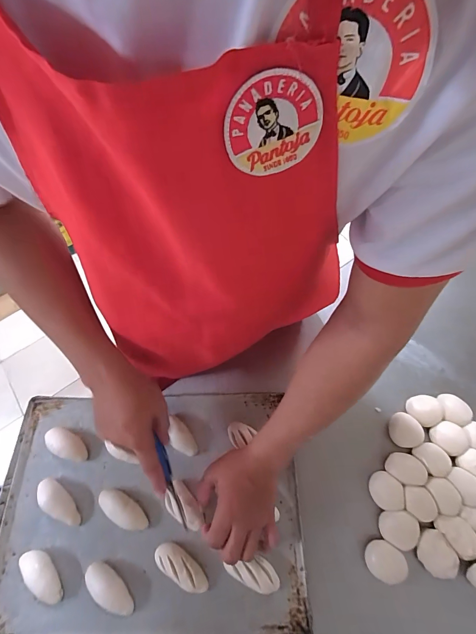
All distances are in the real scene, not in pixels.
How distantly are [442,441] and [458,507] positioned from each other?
0.304 ft

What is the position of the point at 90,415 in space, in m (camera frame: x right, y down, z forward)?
(-0.259, 0.172, 0.555)

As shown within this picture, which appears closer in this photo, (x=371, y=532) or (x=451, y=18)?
(x=451, y=18)

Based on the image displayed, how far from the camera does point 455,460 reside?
0.507 m

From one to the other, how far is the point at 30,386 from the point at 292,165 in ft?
5.521

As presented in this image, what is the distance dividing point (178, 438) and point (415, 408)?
15.85 inches

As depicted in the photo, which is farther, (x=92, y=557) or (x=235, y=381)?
(x=235, y=381)

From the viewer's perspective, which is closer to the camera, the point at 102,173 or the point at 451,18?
the point at 451,18

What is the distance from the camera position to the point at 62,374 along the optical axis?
4.869 ft

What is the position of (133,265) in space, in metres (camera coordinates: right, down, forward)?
(-0.089, -0.044, 0.270)

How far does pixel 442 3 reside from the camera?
4.89 inches

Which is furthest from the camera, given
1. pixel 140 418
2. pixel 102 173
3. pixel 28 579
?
pixel 28 579

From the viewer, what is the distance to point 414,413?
0.535m

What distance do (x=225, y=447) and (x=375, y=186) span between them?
465 millimetres

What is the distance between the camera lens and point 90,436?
1.765 feet

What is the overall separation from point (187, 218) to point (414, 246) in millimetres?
155

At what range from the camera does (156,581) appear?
1.498ft

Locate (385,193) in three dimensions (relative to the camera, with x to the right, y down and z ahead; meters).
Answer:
(0.096, -0.080, 0.206)

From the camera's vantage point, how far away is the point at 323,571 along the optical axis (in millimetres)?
512

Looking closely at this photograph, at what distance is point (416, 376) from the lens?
583 mm

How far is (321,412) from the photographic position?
384 millimetres

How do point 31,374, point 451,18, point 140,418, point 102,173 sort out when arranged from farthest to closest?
1. point 31,374
2. point 140,418
3. point 102,173
4. point 451,18

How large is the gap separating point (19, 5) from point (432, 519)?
66.9 cm
